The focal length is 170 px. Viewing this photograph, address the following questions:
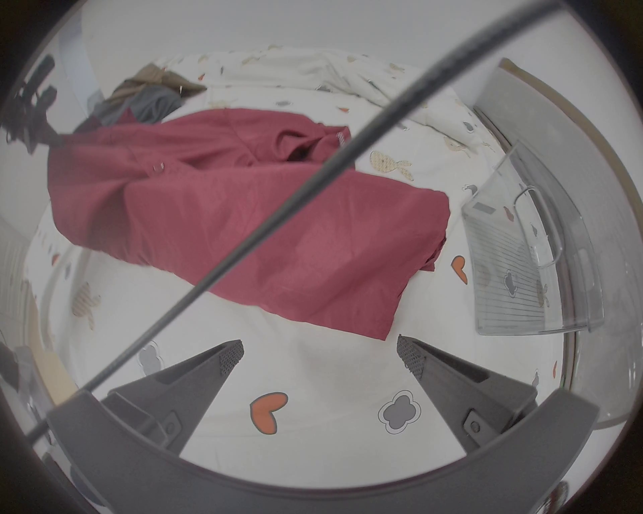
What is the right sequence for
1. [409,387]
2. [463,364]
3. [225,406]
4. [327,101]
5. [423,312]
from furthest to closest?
[327,101], [423,312], [409,387], [225,406], [463,364]

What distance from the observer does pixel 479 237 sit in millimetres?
197

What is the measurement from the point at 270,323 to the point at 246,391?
71mm

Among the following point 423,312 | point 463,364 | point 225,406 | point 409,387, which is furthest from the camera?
point 423,312

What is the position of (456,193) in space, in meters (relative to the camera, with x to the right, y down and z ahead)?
(0.242, -0.113, 0.250)

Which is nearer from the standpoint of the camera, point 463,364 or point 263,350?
point 463,364

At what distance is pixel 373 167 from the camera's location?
9.93 inches

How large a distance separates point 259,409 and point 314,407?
52 millimetres

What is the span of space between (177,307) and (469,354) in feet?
1.130

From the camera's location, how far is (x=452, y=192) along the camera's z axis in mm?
251

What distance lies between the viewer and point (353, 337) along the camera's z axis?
160 mm

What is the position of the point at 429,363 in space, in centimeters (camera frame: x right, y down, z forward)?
(5.0, 4.8, 6.4)

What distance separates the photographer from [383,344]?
159 millimetres

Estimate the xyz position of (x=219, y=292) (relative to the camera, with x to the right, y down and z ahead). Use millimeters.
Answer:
(-99, 34, 154)

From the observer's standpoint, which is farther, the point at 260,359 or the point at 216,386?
the point at 260,359

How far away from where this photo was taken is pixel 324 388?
0.139 meters

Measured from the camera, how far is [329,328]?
0.530ft

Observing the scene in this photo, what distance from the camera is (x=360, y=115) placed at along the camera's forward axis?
0.323 m

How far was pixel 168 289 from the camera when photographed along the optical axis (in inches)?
6.19

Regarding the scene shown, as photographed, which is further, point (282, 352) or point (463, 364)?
point (282, 352)

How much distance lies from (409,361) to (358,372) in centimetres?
8.6

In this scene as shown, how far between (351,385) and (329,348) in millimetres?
43

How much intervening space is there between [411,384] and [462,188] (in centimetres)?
33.4
